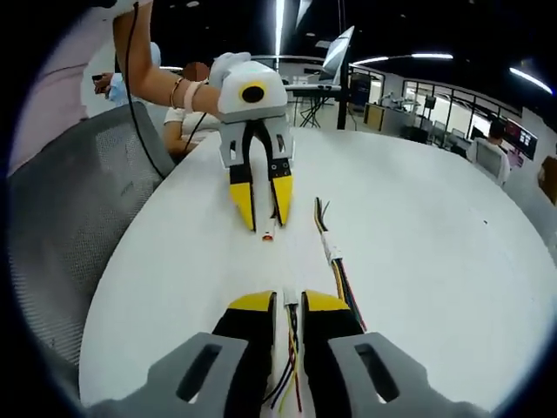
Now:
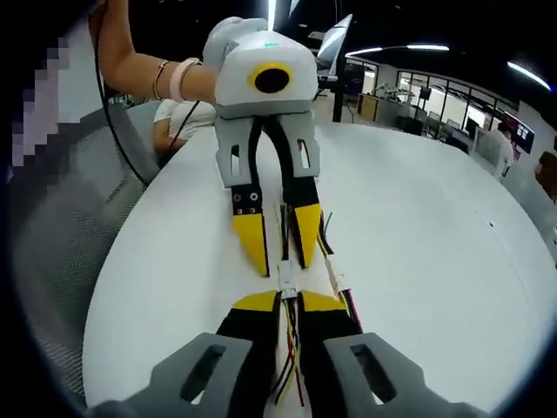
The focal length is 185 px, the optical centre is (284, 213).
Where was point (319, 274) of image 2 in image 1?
[316, 248]
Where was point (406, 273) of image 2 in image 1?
[395, 253]
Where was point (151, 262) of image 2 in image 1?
[167, 237]
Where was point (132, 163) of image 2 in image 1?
[151, 156]
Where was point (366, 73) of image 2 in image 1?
[373, 83]
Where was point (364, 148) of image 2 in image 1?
[364, 152]
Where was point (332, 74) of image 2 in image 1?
[336, 83]
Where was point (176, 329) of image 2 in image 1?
[185, 291]
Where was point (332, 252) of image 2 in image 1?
[326, 230]
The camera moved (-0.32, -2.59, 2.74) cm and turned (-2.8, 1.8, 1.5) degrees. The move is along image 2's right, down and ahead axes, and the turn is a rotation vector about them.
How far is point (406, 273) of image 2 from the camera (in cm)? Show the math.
Same point in image 1: (395, 253)
Lens distortion: too large to triangulate
Estimated depth ≈ 13.5 cm
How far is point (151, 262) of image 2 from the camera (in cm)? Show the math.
Same point in image 1: (167, 237)
Lens distortion: too large to triangulate
Estimated depth ≈ 13.9 cm
